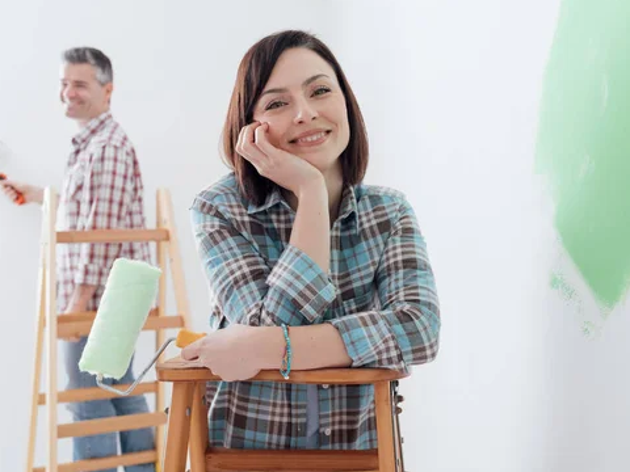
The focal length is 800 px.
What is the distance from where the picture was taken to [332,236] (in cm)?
128

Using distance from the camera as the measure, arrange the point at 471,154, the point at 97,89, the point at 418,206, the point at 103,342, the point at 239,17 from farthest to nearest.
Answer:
the point at 239,17, the point at 97,89, the point at 418,206, the point at 471,154, the point at 103,342

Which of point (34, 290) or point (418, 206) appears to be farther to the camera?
point (34, 290)

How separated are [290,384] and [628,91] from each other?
2.17 ft

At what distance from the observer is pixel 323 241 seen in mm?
1164

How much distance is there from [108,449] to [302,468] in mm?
1397

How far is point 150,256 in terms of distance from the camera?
8.27 ft

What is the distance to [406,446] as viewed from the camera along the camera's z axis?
213cm

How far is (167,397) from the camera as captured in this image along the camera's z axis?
295 centimetres

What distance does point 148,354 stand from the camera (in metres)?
2.86

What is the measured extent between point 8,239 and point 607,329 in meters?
2.23

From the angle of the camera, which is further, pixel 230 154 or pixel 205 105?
pixel 205 105

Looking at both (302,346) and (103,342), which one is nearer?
(302,346)

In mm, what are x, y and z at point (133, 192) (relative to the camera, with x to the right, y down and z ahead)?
(-555, -134, 2437)

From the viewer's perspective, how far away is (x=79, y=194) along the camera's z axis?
236cm

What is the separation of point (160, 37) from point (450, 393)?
5.79ft

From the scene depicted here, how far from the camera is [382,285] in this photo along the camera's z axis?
4.03ft

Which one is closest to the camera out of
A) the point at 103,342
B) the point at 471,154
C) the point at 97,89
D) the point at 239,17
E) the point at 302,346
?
the point at 302,346

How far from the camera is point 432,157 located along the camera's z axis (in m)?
1.84

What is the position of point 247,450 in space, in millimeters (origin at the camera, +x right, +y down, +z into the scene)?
(-102, 325, 1211)

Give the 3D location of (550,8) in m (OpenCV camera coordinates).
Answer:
(0.37, -0.36, 1.25)

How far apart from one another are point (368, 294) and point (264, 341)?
0.81 feet

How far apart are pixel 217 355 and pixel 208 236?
23cm
